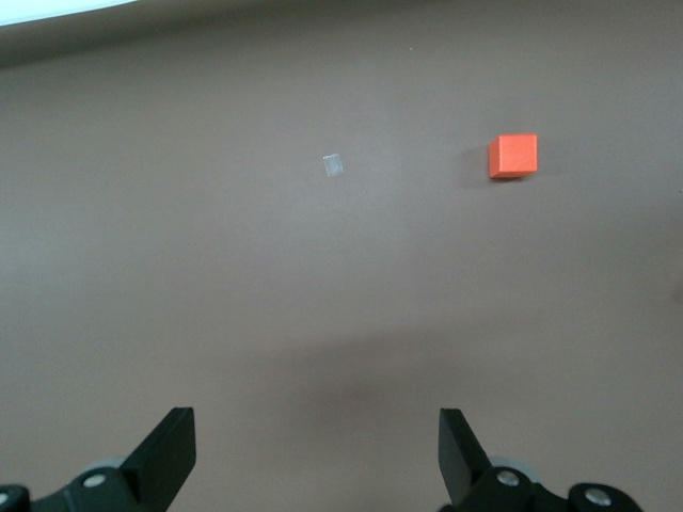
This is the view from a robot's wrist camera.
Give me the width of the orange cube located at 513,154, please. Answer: about 5.9 cm
